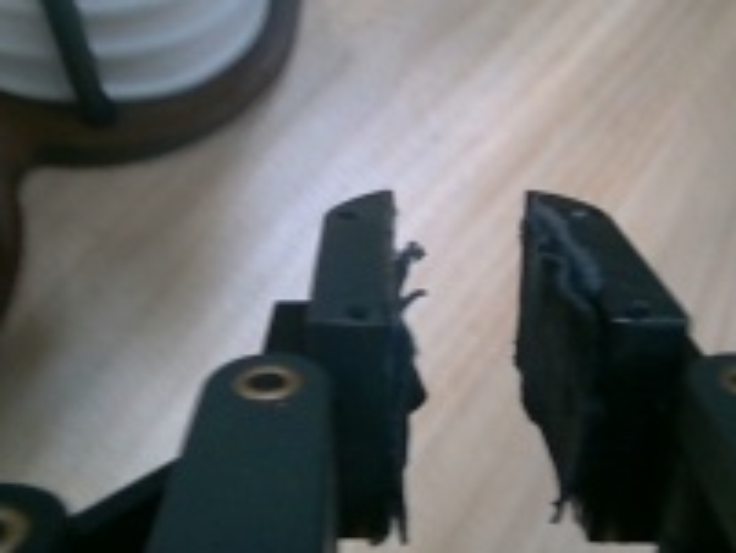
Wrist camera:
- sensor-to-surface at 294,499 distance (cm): 6
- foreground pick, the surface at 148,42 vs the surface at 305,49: surface at 148,42
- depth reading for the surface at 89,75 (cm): 17
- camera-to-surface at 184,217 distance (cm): 19
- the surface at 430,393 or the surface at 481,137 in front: surface at 430,393
